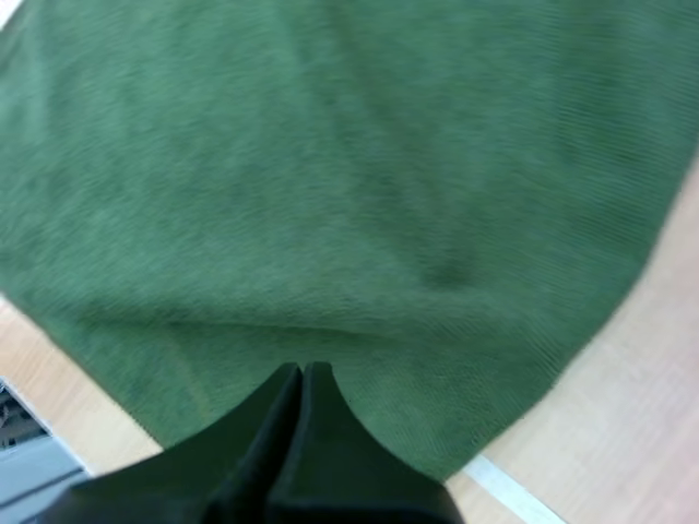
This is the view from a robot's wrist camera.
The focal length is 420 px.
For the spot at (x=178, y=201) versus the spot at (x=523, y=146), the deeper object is the spot at (x=178, y=201).
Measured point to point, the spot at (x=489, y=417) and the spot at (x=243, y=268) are 14.5 cm apart.
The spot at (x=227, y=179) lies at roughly 23.4 cm from the camera.
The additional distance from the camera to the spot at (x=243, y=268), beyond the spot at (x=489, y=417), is 3.1 cm.
